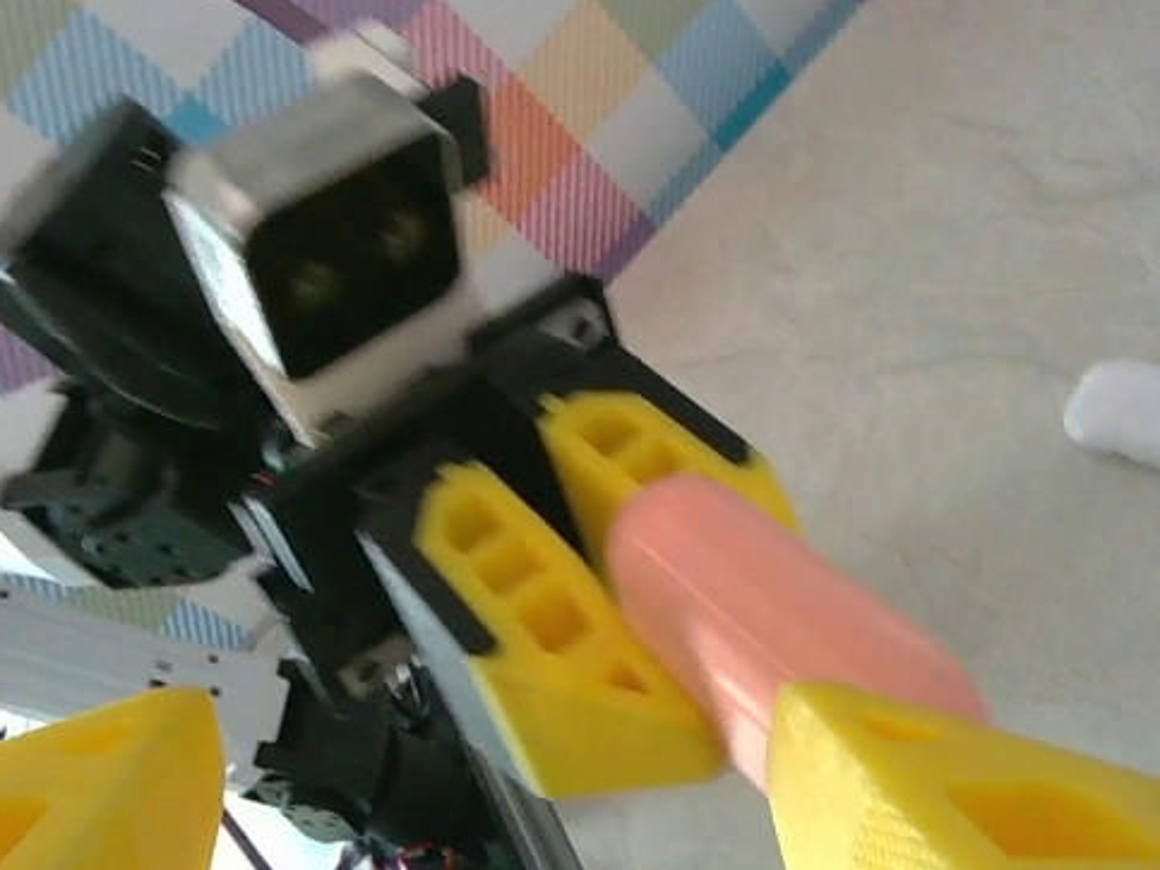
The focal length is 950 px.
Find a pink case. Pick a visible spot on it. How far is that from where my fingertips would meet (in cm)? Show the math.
Where the fingertips would meet: at (491, 734), depth ≈ 9.3 cm
Pink case: at (740, 609), depth ≈ 12.0 cm
Ahead = object depth - fingertip depth = 12.0 - 9.3 = 2.7 cm
Right of the fingertips ≈ 3.2 cm
Down from the fingertips ≈ -0.6 cm
Straight-line distance = sqrt(ahead^2 + right^2 + down^2) = sqrt(2.7^2 + 3.2^2 + (-0.6)^2) = 4.2 cm
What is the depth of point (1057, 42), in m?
0.581
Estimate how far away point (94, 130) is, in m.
0.236
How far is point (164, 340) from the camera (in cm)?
24.0
